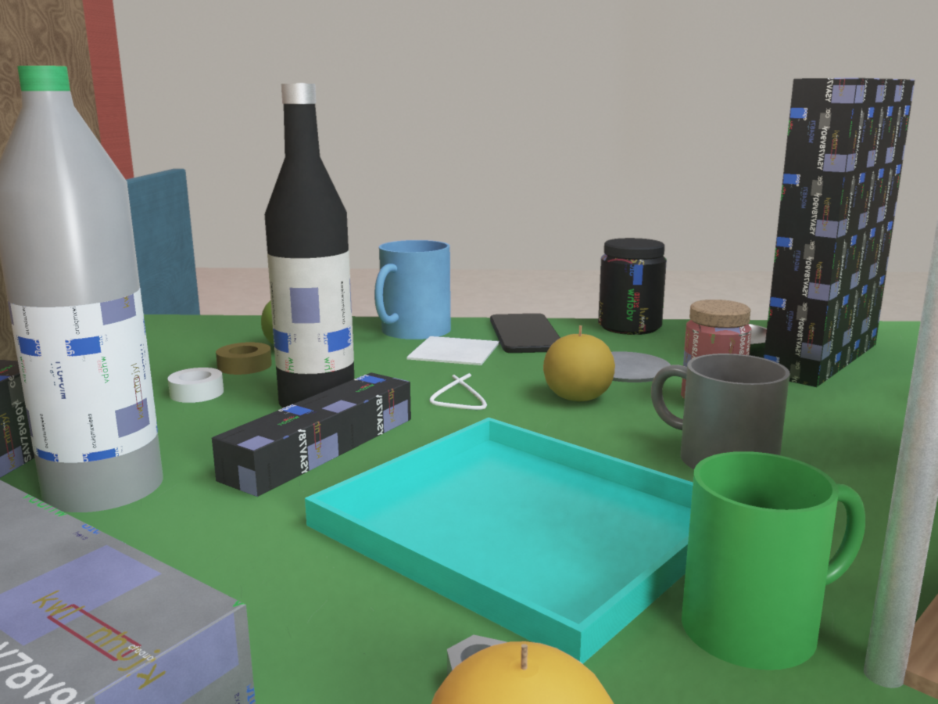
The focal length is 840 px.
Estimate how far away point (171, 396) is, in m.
0.838
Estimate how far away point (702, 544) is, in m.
0.449
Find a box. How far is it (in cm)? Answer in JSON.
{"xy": [309, 432], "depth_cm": 67.2}
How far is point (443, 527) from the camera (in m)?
0.585
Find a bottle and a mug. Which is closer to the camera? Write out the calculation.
Bottle: pixel (308, 262), depth ≈ 75.8 cm
Mug: pixel (763, 556), depth ≈ 42.6 cm
Comparison: 42.6 < 75.8
Closer to the camera: mug
